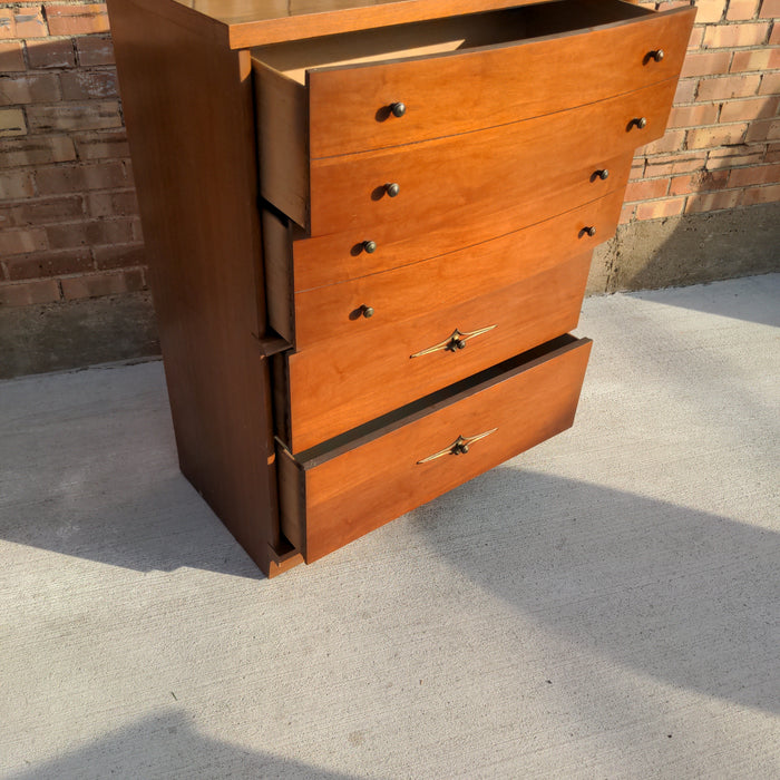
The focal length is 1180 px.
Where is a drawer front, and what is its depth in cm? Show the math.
Location: (478, 165)
Endpoints: (311, 212), (669, 108)
Size in pixels = √((669 - 311)² + (212 - 108)²) = 373 px
Real size ≈ 73.5 cm
Distance = focal length · real size / size in pixels = 1180 · 73.5 / 373 = 232.5 cm
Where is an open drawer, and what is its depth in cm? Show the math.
Location: (428, 447)
Endpoints: (281, 520), (586, 362)
Size in pixels = √((586 - 281)² + (520 - 362)²) = 343 px
Real size ≈ 80.9 cm
Distance = focal length · real size / size in pixels = 1180 · 80.9 / 343 = 278.3 cm
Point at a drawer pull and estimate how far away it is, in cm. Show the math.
Location: (452, 342)
Endpoints: (409, 357), (496, 325)
Size in pixels = √((496 - 409)² + (357 - 325)²) = 93 px
Real size ≈ 20.9 cm
Distance = focal length · real size / size in pixels = 1180 · 20.9 / 93 = 265.2 cm
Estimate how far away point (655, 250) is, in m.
3.99
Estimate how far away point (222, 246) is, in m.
2.38
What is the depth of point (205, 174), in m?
2.33
